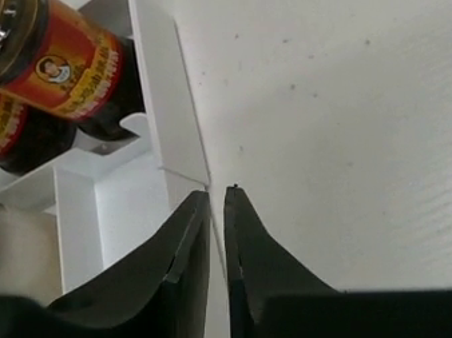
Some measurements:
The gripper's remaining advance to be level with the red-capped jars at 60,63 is 11.6 cm.
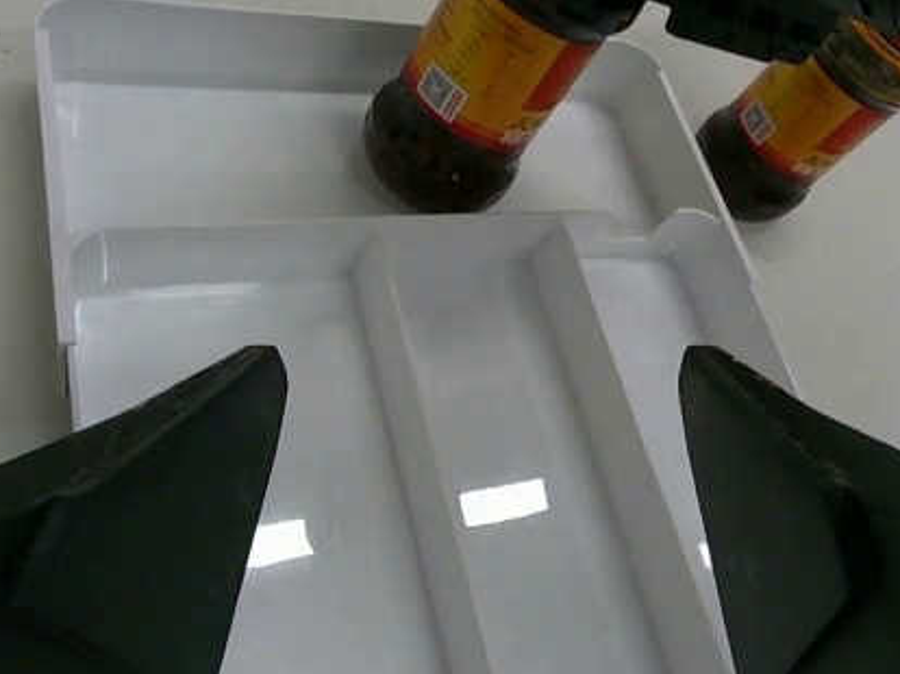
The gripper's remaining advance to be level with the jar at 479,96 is 15.1 cm.
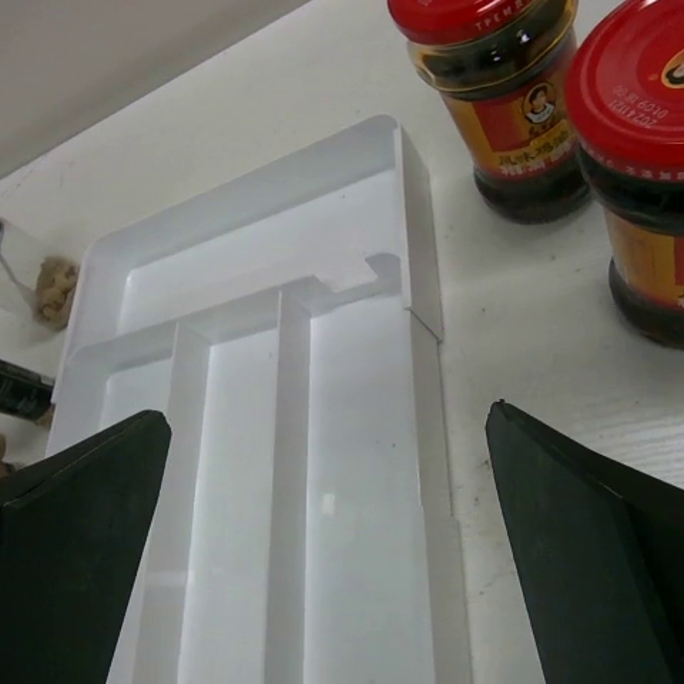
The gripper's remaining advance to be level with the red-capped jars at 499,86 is 13.4 cm.
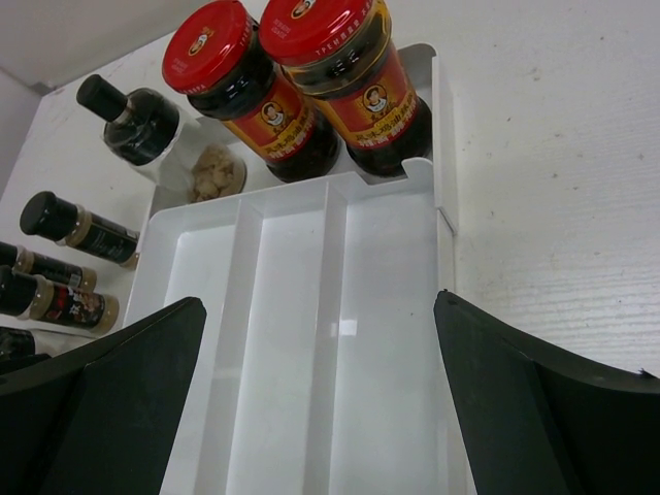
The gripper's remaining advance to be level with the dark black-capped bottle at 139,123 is 18.4 cm.
